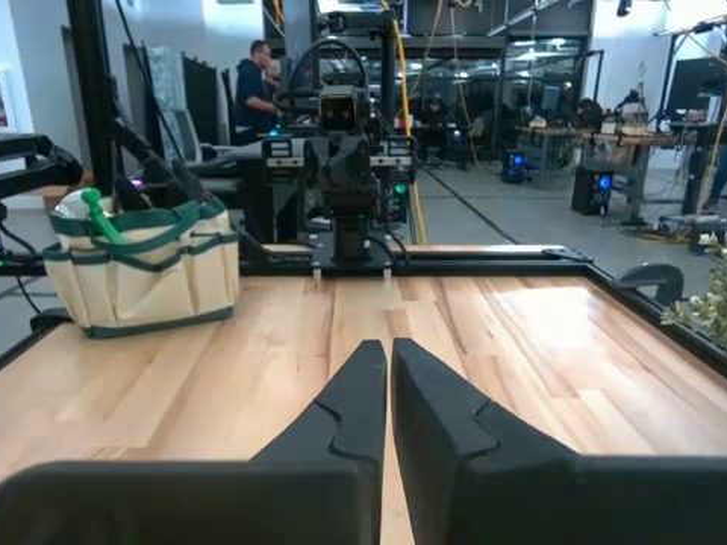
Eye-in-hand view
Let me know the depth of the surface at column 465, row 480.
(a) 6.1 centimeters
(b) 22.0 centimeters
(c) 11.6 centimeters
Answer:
a
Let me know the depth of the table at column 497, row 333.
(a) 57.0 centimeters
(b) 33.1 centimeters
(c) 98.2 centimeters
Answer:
a
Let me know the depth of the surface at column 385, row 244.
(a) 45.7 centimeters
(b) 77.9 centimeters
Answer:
b
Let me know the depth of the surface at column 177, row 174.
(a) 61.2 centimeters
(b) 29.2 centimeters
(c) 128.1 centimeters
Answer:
a
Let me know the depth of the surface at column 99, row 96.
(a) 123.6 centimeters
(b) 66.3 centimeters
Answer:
b
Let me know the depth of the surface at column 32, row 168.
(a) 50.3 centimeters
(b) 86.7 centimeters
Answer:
b
